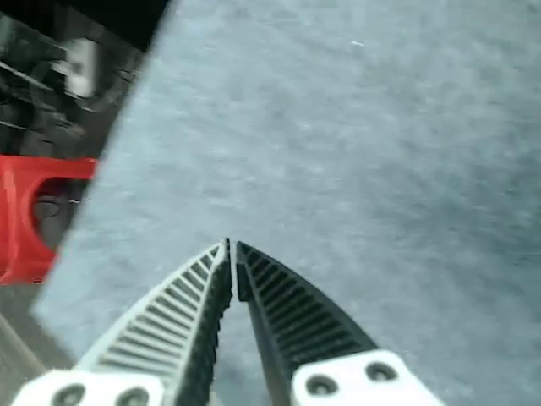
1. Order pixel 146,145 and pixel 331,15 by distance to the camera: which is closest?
pixel 331,15
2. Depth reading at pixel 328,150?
approximately 0.211 m
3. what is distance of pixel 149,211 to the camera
approximately 0.250 m
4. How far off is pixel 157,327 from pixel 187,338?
approximately 0.008 m
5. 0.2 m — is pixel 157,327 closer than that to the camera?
yes
